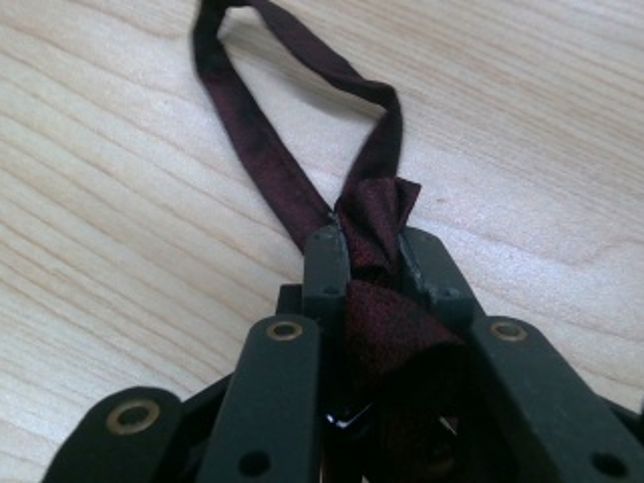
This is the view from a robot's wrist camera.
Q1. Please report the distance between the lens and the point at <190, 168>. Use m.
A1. 0.118m.

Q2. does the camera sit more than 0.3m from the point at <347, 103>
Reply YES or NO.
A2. NO.

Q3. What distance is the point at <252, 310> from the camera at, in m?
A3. 0.113m.

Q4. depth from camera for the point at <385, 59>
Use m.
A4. 0.117m.

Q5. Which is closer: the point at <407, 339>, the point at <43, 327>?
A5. The point at <407, 339>.

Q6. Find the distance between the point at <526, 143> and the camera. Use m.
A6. 0.112m.

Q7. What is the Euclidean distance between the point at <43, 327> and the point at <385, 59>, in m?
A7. 0.116m.

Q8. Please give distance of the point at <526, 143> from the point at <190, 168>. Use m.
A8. 0.089m.

